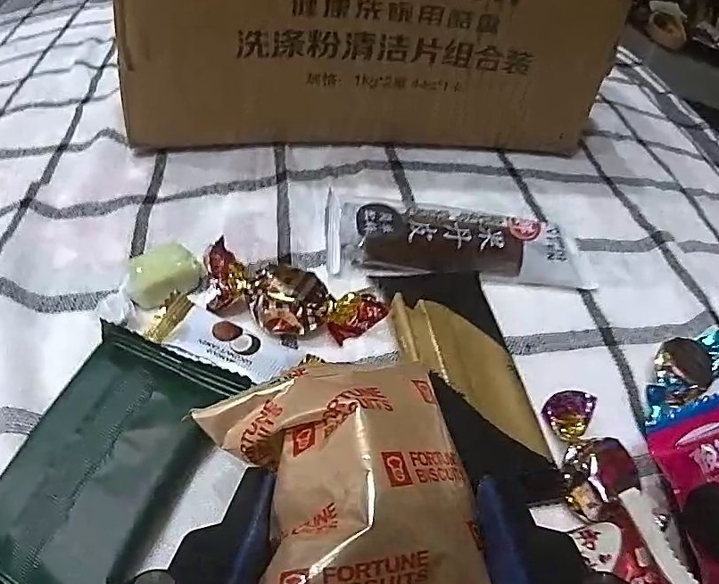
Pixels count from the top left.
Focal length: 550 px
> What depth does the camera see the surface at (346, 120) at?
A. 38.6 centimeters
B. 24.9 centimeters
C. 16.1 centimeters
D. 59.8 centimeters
B
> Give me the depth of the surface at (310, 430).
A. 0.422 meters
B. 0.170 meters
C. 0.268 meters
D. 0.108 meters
D
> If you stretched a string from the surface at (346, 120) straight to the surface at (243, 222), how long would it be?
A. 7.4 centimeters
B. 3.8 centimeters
A
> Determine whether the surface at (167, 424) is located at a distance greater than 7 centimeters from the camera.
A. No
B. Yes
B
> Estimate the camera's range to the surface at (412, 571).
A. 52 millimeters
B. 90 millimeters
B
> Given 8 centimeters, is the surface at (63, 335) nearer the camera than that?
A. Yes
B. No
B
